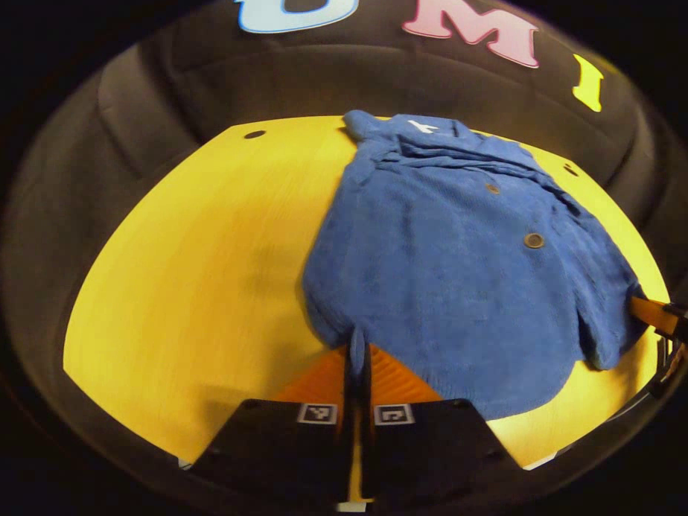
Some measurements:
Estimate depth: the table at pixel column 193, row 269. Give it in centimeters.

21.5

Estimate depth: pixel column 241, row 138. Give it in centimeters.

45.6

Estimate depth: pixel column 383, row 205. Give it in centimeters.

25.7

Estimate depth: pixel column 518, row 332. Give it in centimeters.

14.5

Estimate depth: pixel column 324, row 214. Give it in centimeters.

25.7

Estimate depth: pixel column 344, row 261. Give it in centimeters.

20.5

